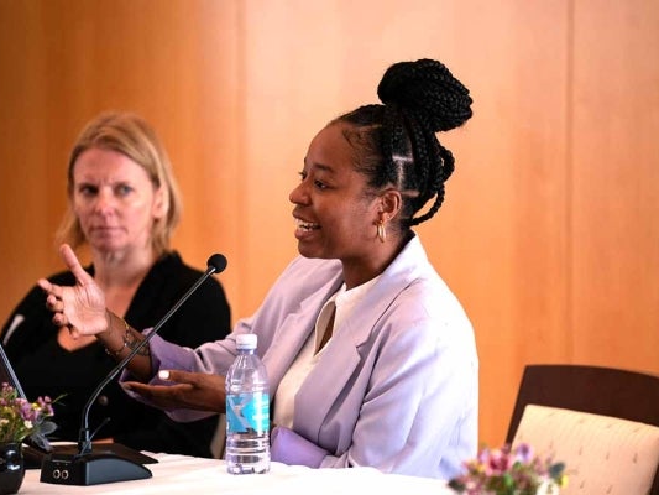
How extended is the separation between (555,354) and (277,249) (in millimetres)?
1346

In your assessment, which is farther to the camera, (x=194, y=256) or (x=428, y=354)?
(x=194, y=256)

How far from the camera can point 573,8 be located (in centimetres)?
915

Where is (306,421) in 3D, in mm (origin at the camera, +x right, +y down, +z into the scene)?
(-49, 365, 5145)

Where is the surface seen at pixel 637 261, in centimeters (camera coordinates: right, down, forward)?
(113, 5, 900)

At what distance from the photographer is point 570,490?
494 centimetres

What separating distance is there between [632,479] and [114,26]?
5.81 meters

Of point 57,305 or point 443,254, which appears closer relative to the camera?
point 57,305

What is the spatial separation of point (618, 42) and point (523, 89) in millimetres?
441

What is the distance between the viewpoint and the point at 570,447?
16.4 feet

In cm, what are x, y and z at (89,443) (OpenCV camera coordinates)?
(-43, 35, 437)

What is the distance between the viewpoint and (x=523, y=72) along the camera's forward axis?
9.28 meters

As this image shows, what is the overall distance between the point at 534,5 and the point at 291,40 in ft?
3.54

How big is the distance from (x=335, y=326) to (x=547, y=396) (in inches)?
19.4

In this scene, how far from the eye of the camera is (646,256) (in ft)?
29.5

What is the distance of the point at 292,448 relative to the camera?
497 cm

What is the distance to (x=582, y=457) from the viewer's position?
16.1 feet

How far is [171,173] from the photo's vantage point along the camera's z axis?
7.86 meters

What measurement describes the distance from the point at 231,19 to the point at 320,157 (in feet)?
15.3

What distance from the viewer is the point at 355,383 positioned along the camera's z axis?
16.6ft

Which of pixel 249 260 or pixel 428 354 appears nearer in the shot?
pixel 428 354
